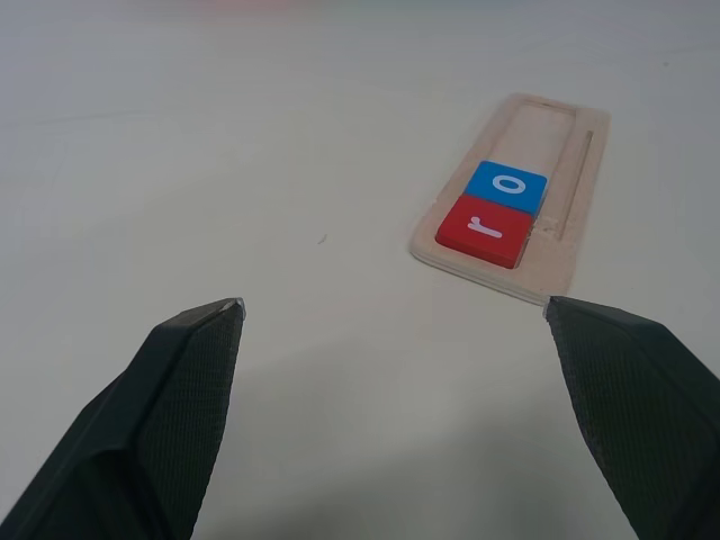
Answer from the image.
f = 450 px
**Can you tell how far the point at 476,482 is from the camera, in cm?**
11.0 cm.

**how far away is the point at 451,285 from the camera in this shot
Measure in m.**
0.168 m.

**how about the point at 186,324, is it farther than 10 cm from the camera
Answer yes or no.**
No.

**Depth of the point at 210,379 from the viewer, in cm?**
8.1 cm.

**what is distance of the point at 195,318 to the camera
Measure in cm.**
8.2 cm.

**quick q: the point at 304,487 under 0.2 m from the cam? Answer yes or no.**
Yes.

